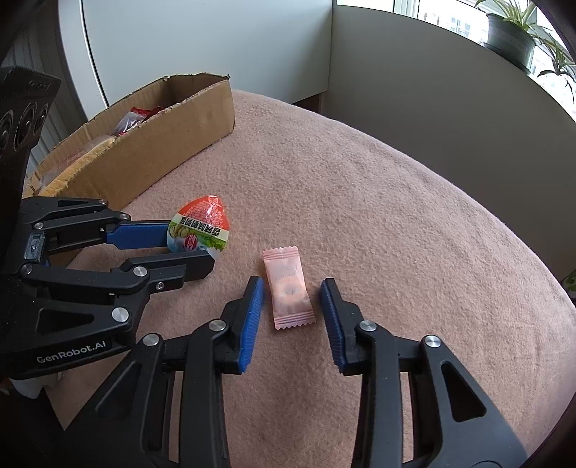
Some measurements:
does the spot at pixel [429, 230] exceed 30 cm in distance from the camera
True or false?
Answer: False.
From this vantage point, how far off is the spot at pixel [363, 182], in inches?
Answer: 6.8 in.
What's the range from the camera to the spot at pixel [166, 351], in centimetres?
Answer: 6.3 cm.
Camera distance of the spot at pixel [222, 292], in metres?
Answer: 0.122 m.
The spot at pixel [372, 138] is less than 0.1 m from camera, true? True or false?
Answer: False.
